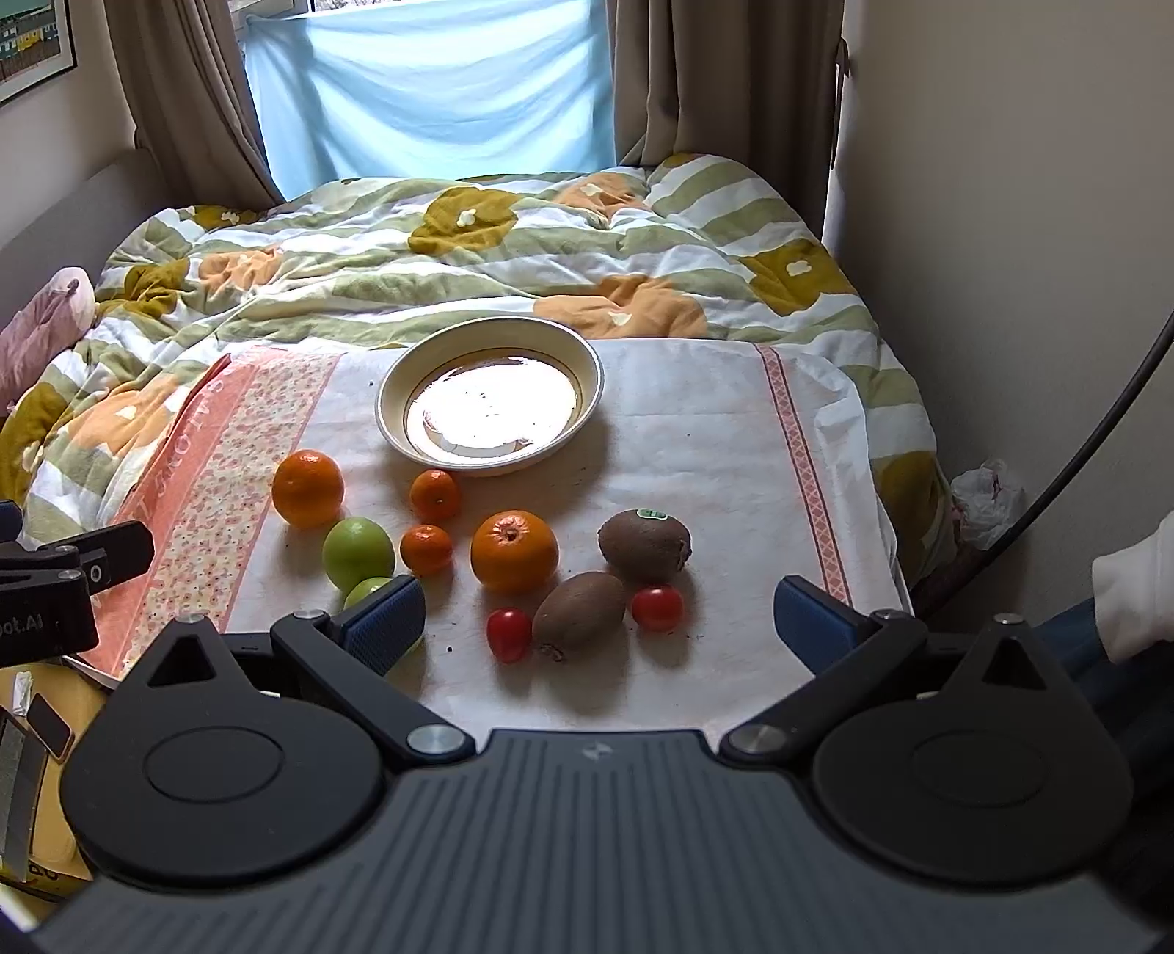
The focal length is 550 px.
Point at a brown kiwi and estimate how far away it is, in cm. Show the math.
Pixel: (646, 544)
Opposite edges: (599, 546), (690, 546)
Apparent size = 690 − 599 = 91 px
Actual size ≈ 6.1 cm
Depth = focal length × actual size ÷ apparent size = 550 × 6.1 ÷ 91 = 36.9 cm
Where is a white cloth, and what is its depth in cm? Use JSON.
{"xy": [682, 435], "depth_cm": 46.3}
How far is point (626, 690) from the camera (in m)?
0.32
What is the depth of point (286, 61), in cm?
118.7
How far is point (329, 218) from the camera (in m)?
1.24
